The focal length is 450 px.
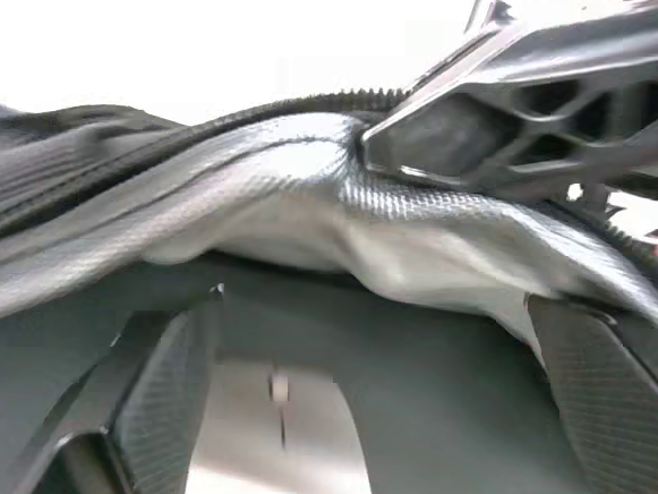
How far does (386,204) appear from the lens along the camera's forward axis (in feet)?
0.26

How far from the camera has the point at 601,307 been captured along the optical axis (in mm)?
78

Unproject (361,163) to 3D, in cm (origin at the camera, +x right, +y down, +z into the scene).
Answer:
(0.6, -1.5, 8.3)

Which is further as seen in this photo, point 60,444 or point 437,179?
point 437,179

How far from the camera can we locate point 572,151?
0.239 feet

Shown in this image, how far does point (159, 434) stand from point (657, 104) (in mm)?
92

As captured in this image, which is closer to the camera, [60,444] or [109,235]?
[60,444]

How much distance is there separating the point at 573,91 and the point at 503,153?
15mm

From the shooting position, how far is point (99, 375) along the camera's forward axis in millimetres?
64

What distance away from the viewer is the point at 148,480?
0.210 ft

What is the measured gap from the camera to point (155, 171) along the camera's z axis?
0.08 meters

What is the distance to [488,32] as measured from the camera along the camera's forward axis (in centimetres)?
7.4

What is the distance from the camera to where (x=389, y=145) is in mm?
79

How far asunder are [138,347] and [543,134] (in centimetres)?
7.2

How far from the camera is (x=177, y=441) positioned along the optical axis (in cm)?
7.2

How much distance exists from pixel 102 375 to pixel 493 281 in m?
0.08

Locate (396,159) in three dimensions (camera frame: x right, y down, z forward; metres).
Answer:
(0.012, -0.016, 0.080)

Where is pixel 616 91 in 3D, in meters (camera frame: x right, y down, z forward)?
(0.046, -0.025, 0.070)

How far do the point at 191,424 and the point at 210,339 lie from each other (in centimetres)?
1.6
